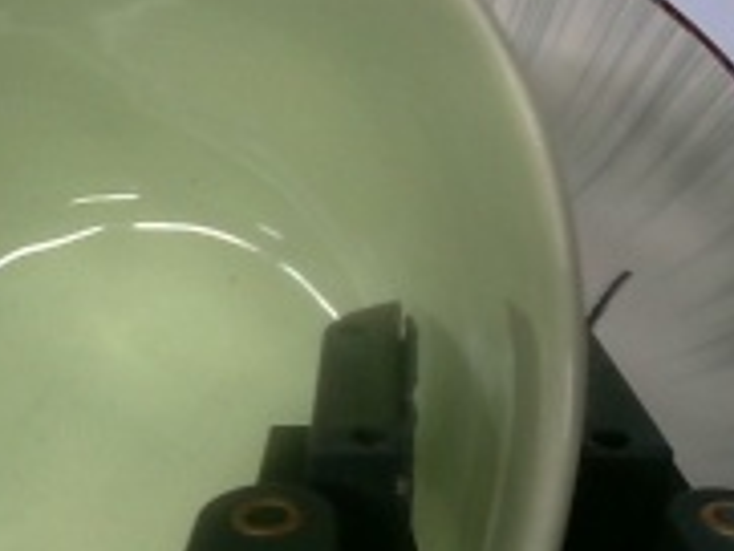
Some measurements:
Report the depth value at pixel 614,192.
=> About 13.1 centimeters from the camera.
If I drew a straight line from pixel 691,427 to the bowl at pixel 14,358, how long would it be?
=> The distance is about 12.1 centimeters.
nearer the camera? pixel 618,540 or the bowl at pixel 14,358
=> It looks like pixel 618,540 is nearer.
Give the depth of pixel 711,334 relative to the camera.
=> Roughly 11.9 centimeters.
